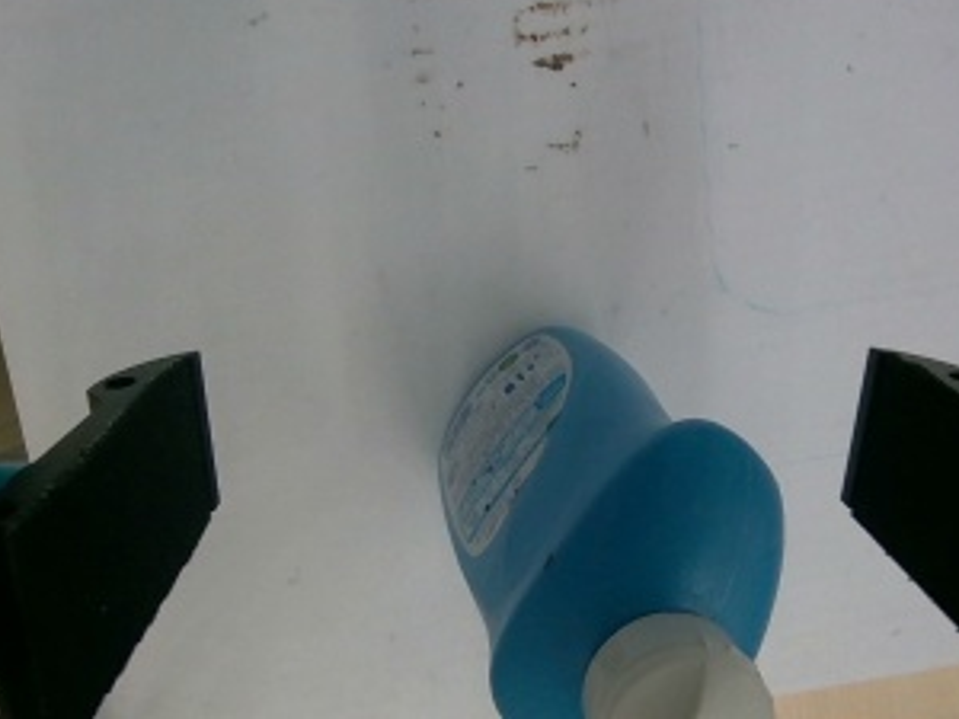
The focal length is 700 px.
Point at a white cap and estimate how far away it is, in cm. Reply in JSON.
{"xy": [672, 672], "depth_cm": 12.2}
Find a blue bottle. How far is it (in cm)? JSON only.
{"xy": [615, 506], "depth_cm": 14.8}
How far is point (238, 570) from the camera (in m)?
0.308
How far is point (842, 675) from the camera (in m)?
0.348
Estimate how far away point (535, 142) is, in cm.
28.9
